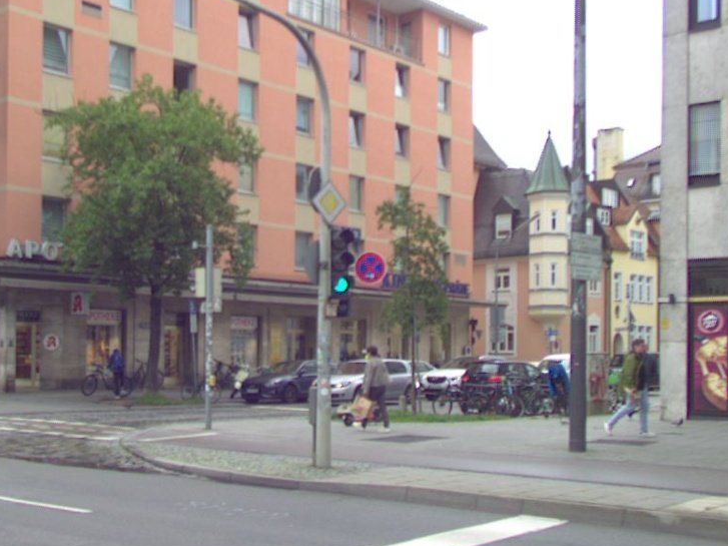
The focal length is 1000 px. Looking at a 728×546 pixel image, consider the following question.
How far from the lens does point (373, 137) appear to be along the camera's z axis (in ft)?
158

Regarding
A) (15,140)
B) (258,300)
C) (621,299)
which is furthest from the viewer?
(621,299)

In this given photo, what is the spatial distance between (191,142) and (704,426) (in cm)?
1543

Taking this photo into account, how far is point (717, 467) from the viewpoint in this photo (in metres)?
14.1

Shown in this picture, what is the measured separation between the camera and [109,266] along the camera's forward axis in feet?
97.8

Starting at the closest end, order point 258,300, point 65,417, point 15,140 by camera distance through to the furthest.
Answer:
point 65,417 < point 15,140 < point 258,300

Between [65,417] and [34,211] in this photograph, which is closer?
[65,417]

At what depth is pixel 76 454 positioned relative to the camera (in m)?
15.3

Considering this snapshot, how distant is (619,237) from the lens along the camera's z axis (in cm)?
6992

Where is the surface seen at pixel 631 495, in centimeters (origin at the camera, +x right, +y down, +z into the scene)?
(277, 229, 1095)

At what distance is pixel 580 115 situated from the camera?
52.9ft

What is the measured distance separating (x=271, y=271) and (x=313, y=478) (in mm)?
29985

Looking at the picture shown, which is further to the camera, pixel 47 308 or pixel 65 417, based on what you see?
pixel 47 308

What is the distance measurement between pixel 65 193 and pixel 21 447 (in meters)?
18.9

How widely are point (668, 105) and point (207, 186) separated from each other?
11531 mm

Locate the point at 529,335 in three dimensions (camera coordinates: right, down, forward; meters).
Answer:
(9.70, 3.71, 62.24)

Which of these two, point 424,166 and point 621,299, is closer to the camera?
point 424,166

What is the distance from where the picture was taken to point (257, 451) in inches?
615

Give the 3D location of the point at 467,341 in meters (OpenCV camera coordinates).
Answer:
(5.25, 3.54, 54.08)

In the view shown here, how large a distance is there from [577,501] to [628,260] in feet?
202

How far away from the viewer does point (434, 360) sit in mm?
54779

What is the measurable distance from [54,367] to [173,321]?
20.7ft

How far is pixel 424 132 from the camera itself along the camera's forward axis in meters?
51.6
